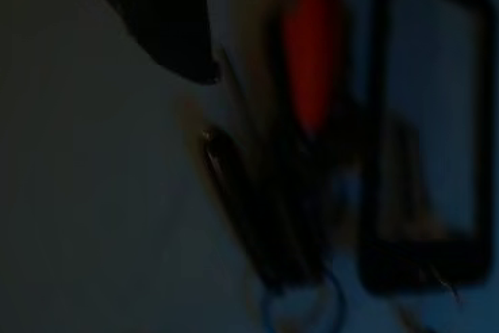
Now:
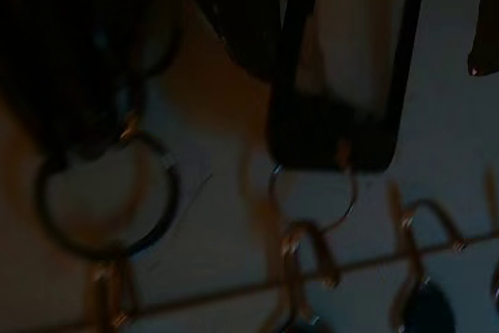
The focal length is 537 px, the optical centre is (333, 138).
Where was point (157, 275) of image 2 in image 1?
out of view
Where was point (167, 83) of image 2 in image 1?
[341, 234]
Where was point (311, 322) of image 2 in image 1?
out of view
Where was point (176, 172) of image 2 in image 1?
[344, 295]
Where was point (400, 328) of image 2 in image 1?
out of view
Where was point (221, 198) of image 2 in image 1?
[374, 311]
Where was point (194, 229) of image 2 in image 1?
[355, 332]
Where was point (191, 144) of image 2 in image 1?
[356, 274]
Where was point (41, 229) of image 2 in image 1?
[263, 329]
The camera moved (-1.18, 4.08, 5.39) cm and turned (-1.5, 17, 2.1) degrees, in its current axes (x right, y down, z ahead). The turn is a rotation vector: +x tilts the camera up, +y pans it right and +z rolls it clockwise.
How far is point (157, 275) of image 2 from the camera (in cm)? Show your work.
Same point in image 1: out of view, so can't triangulate
Estimated depth ≈ 11.7 cm
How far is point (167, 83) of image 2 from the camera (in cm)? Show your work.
Same point in image 1: (341, 234)
Lens distortion: small
Without the rotation = (341, 234) rotated by (1.5, -17, -2.1) degrees = (181, 226)
Shift in y = 226 - 83 = 143 px
Pixels from centre = 226 - 138 = 88 px
Depth = (focal length × move down - pixels from centre × move ahead) / shift = (537 × 4.08 - 88 × 5.39) / 143 = (2190.96 - 474.32) / 143 = 1716.64 / 143 = 12.0 cm
